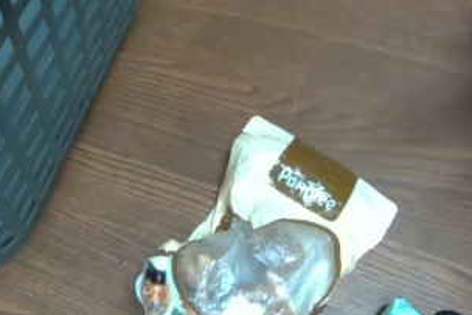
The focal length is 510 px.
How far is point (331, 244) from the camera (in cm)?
41.6
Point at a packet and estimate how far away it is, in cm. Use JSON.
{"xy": [232, 286], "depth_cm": 38.6}
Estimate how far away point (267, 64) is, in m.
0.535
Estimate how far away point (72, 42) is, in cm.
36.7
